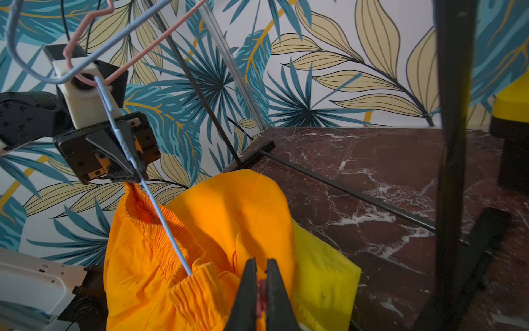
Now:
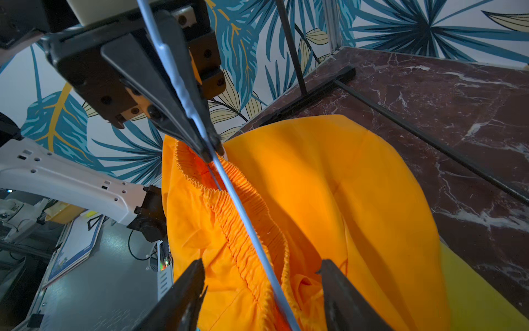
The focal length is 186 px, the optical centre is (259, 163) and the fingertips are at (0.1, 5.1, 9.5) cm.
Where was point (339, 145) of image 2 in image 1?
[242, 186]
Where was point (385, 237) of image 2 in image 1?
[265, 235]
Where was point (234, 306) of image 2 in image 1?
[158, 307]
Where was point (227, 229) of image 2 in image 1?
[160, 255]
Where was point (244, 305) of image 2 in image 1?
[166, 301]
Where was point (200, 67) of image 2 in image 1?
[143, 145]
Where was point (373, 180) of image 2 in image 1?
[260, 202]
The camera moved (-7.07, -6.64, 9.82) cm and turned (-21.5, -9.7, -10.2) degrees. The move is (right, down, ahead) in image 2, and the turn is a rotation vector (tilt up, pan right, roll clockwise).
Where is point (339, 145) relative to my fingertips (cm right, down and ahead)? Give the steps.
In image 1: (242, 186)
Lens distortion: small
Corrected for the turn = (242, 186) rotated by (21.5, 9.7, 10.2) degrees = (276, 115)
Parallax in x = 276 - 339 = -63 px
Pixels from centre = 276 - 259 = 17 px
Depth = (focal length * move right - pixels from centre * move ahead) / parallax = (186 * (-7.07) - 17 * 9.82) / (-63) = (-1315.02 - 166.94) / (-63) = -1481.96 / (-63) = 23.5 cm
Right of the camera: about 10.1 cm
Down from the camera: about -2.1 cm
Offset = (right, down, depth) - fingertips = (10.1, -2.1, 23.5) - (0.1, 5.1, 9.5) = (10.0, -7.2, 14.0) cm
Is that point where the fingertips would close? no
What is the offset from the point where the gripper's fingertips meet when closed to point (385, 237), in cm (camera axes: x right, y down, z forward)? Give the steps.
In image 1: (265, 235)
Lens distortion: small
Corrected for the turn = (265, 235) rotated by (21.5, 9.7, 10.2) degrees = (289, 165)
Parallax in x = 289 - 385 = -96 px
Pixels from centre = 289 - 259 = 30 px
Depth = (focal length * move right - pixels from centre * move ahead) / parallax = (186 * (-7.07) - 30 * 9.82) / (-96) = (-1315.02 - 294.6) / (-96) = -1609.62 / (-96) = 16.8 cm
Right of the camera: about 11.3 cm
Down from the camera: about 6.3 cm
Offset = (right, down, depth) - fingertips = (11.3, 6.3, 16.8) - (0.1, 5.1, 9.5) = (11.2, 1.2, 7.3) cm
Is that point where the fingertips would close? no
